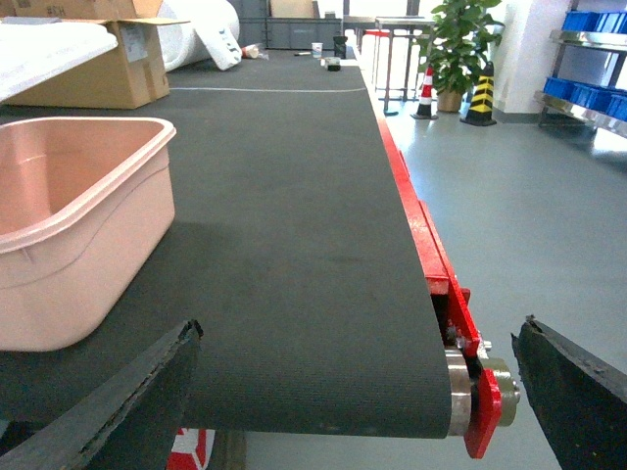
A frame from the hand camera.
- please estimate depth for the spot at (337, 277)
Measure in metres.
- 0.488m
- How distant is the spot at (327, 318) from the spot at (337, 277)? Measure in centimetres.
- 7.5cm
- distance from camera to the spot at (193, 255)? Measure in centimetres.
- 52.8cm
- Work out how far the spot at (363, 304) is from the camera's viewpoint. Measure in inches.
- 17.5in
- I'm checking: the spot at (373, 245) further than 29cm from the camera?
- yes
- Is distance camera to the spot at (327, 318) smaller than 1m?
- yes
